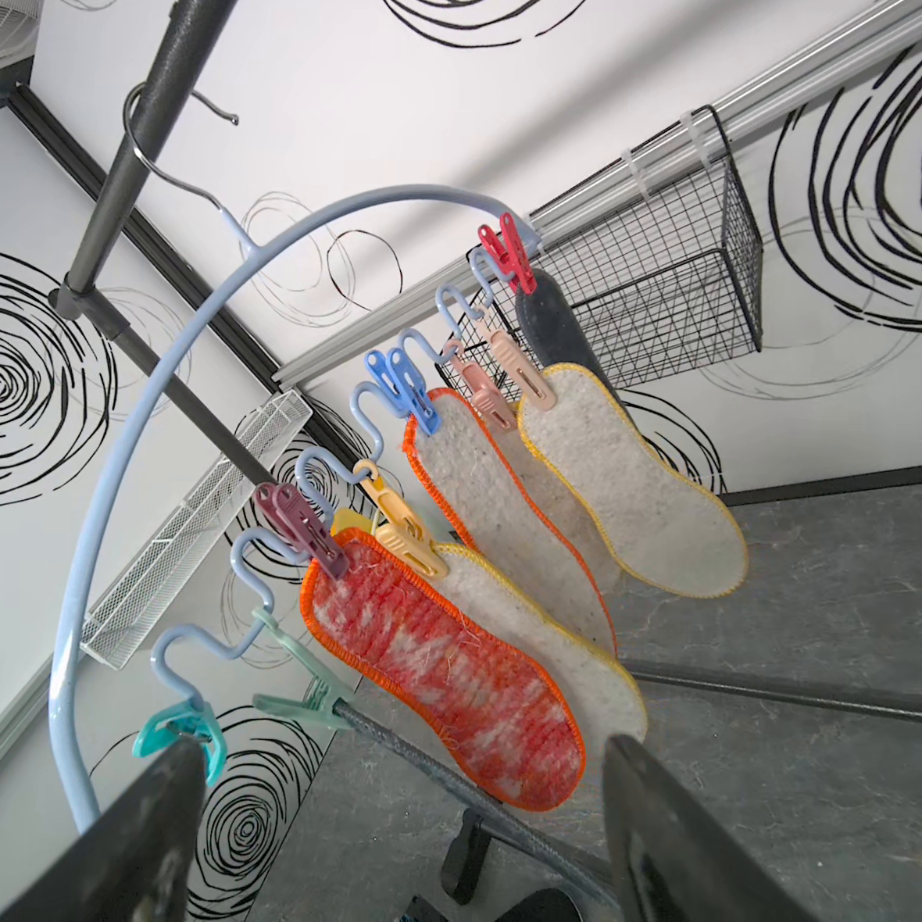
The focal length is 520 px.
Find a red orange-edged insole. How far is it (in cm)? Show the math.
Pixel: (485, 695)
Opposite edges: (343, 576), (576, 785)
Apparent size = sqrt((576 - 343)^2 + (785 - 576)^2) = 313 px
Real size: about 15.4 cm
Distance from the camera = focal length * real size / apparent size = 520 * 15.4 / 313 = 25.6 cm
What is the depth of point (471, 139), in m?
0.54
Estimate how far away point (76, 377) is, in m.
0.75
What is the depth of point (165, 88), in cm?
21.9
